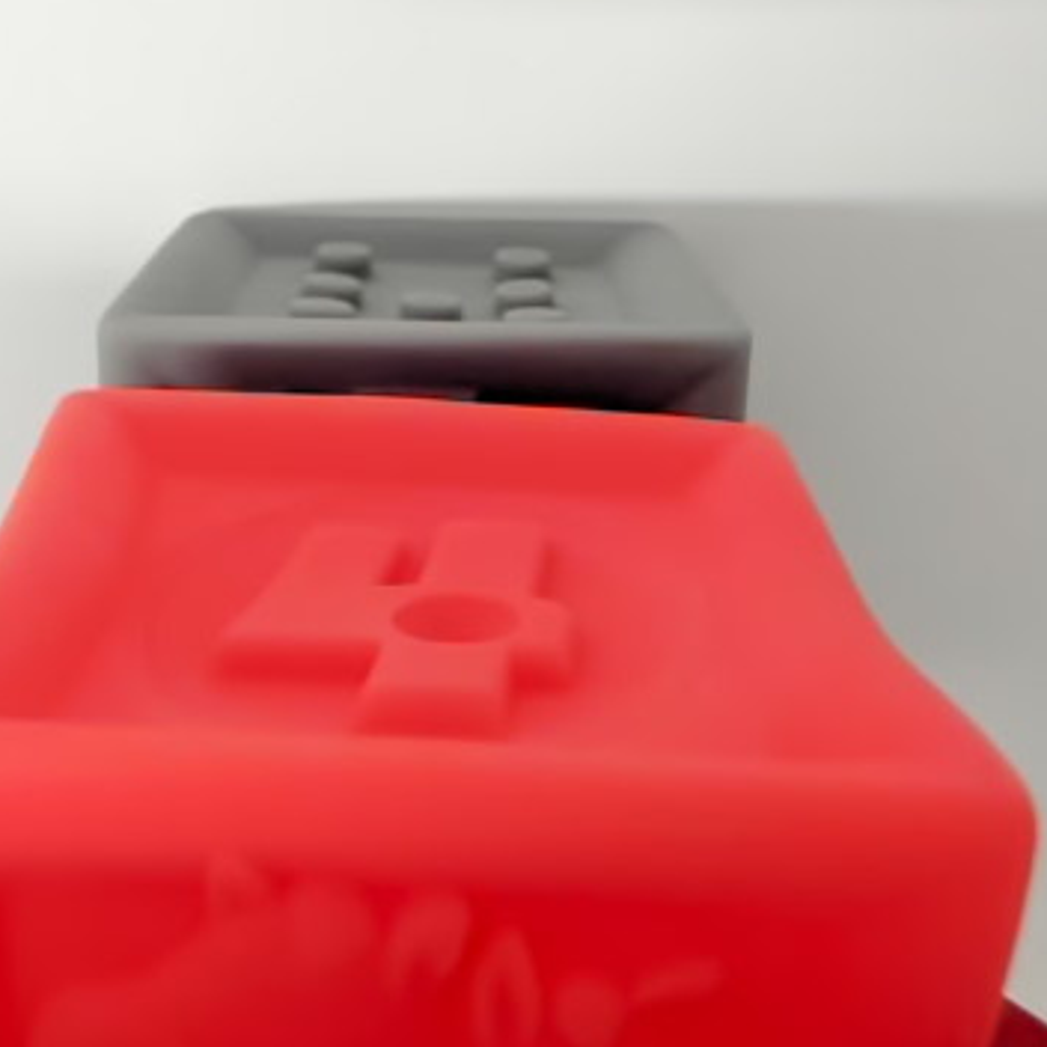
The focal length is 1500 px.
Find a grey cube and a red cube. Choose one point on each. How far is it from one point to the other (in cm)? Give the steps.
Grey cube: pixel (614, 334), depth ≈ 12.3 cm
Red cube: pixel (257, 896), depth ≈ 6.9 cm
Gap in the image plane ≈ 3.7 cm
Depth gap = 12.3 − 6.9 = 5.4 cm
Distance = √(gap in the image plane² + depth gap²) = √(3.7² + 5.4²) = 6.5 cm
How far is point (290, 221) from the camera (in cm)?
17.0
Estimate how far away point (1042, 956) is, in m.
0.200
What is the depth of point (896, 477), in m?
0.180
